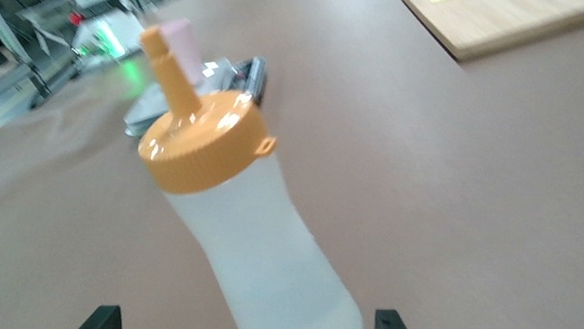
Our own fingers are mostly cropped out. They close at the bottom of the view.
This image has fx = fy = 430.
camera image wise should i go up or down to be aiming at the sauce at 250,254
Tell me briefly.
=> Up, in the camera frame.
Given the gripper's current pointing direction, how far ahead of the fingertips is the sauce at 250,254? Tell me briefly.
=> Looks like 3.1 centimetres.
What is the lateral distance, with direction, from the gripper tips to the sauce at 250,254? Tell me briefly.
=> Roughly 0.2 centimetres left.
